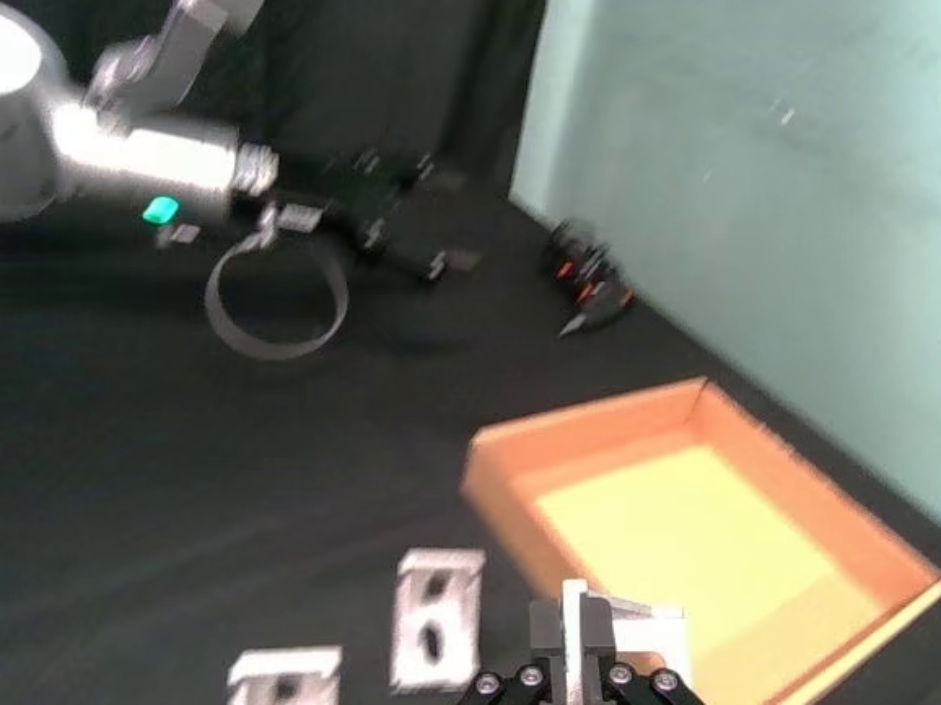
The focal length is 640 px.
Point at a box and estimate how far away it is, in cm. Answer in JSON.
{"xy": [660, 495], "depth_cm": 42.1}
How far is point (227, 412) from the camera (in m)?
0.384
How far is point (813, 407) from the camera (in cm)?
83.8
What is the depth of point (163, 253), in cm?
50.8
